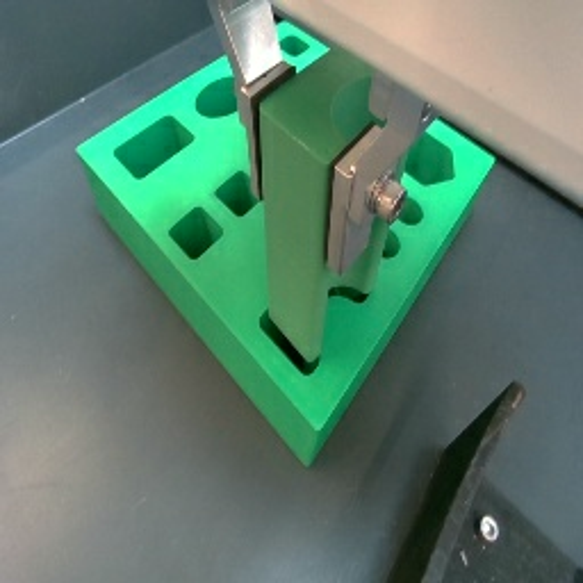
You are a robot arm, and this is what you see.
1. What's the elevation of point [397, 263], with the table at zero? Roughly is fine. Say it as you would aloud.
forty-nine millimetres
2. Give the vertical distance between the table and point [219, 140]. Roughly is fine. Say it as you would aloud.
forty-nine millimetres
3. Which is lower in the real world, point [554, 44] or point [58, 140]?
point [58, 140]
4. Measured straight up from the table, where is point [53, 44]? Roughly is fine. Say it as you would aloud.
forty-two millimetres
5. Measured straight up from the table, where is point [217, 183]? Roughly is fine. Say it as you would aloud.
forty-nine millimetres
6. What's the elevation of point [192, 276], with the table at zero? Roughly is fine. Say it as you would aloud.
forty-nine millimetres
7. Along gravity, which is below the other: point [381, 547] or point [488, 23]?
point [381, 547]
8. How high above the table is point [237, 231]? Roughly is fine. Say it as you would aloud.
forty-nine millimetres
